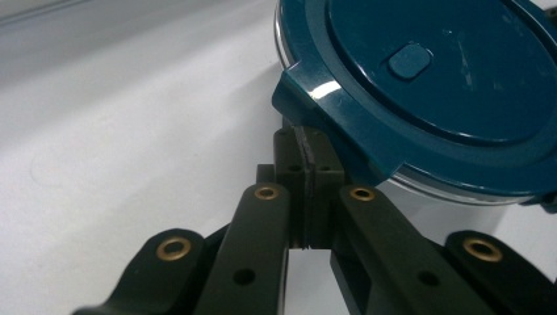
**Question:** Give me the range from the camera to point 516,142. (in millimetres) Just the number.
**Answer:** 107

**Question:** Give me the range from the camera to point 251,131. (in millimetres) Just the number.
**Answer:** 161

**Question:** Give me the range from the camera to point 100,42. (in millimetres) Just the number.
**Answer:** 168

**Question:** Give me the range from the camera to point 536,99. (in millimetres) Just the number.
**Answer:** 118

**Question:** Give me the range from the camera to point 313,79. (in millimetres) Just the number.
**Answer:** 96

**Question:** Give me the range from the camera to point 209,15. (in millimetres) Just the number.
**Answer:** 197

**Question:** Give me the range from the camera to point 93,17. (in millimetres) Just the number.
**Answer:** 175

**Question:** Not the pixel distance, the real one: how far is point 251,131 from point 536,99? (in millimetres) Just the number.
**Answer:** 131

